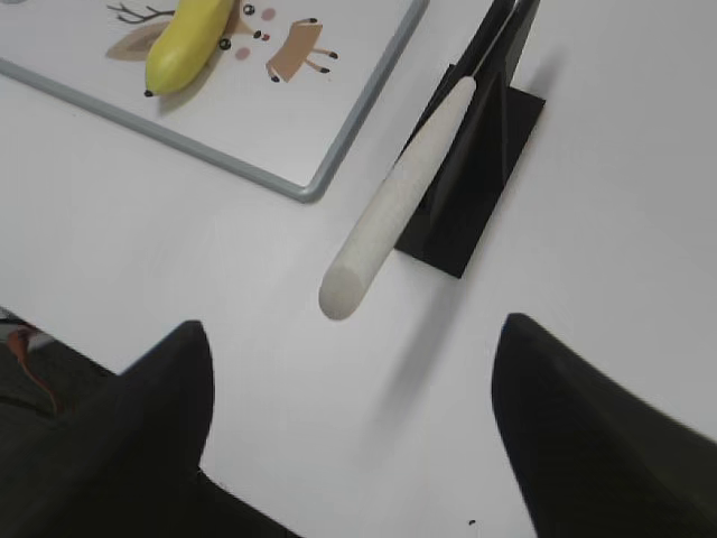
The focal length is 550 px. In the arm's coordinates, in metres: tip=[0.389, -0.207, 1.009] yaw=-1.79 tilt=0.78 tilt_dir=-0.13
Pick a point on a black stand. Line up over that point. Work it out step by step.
Black stand: at (476, 168)
Where the gripper would land: (385, 419)
Gap right in the image ≈ 0.070 m
Gap up in the image ≈ 0.166 m
Image right, in the arm's axes = (cos(yaw), sin(yaw)) = (cos(-1.79), sin(-1.79)) = (-0.217, -0.976)
Image up, in the arm's axes = (-sin(yaw), cos(yaw)) = (0.976, -0.217)
Move = gap right × image right + gap up × image up = 0.070 × (-0.217, -0.976) + 0.166 × (0.976, -0.217) = (0.147, -0.104) m
Goal = tip + move = (0.389, -0.207) + (0.147, -0.104) = (0.536, -0.311) m
Length of the move = √(0.147² + (-0.104)²) = 0.180 m
Lined up before moving (within 0.02 m)? 0.180 ≥ 0.02, so no
